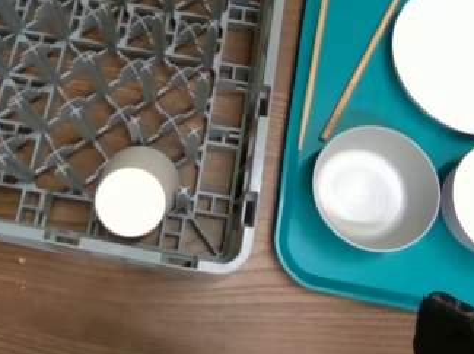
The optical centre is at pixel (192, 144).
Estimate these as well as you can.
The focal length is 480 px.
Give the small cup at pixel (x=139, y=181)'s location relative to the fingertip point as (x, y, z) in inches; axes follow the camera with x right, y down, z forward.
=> (-1.6, -0.2, 10.9)
